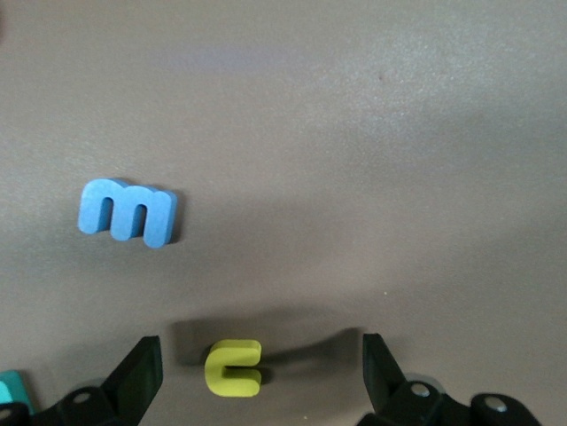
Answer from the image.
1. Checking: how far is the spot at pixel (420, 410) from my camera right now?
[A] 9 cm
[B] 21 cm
[A] 9 cm
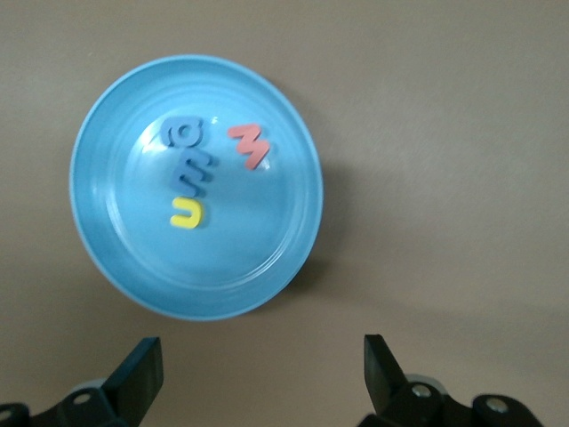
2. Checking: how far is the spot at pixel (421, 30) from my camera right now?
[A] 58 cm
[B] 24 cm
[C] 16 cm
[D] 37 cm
[B] 24 cm
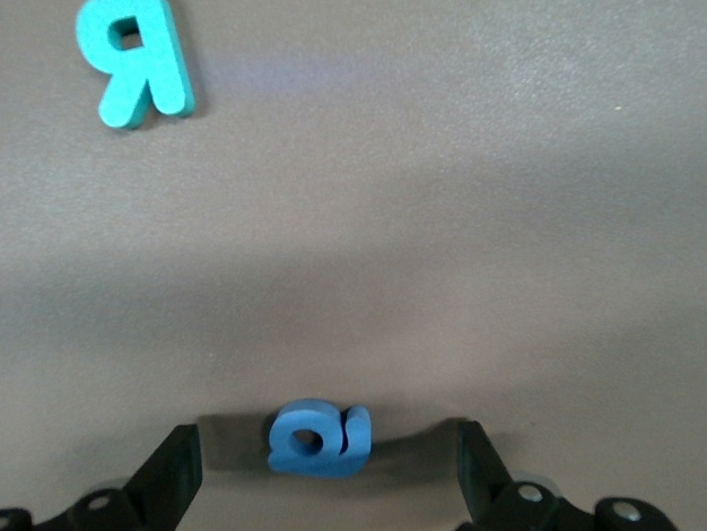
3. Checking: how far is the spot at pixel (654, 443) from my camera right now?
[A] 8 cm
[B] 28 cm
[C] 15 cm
[C] 15 cm
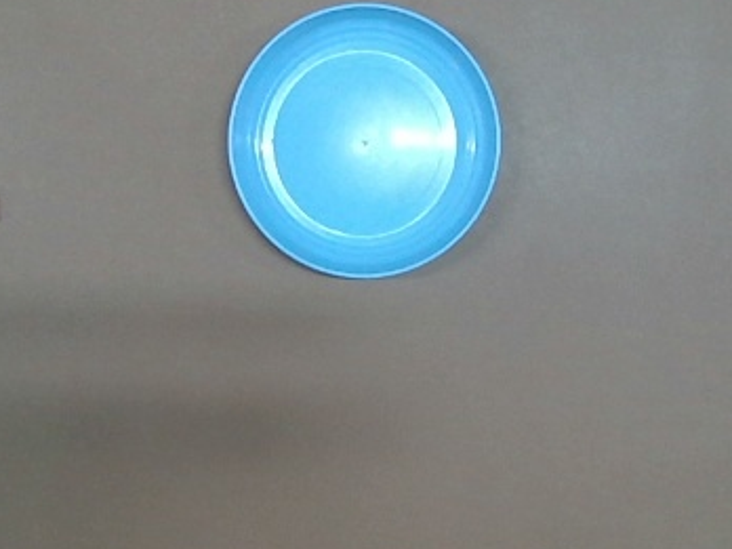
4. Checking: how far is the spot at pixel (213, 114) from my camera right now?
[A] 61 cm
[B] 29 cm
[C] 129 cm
[A] 61 cm
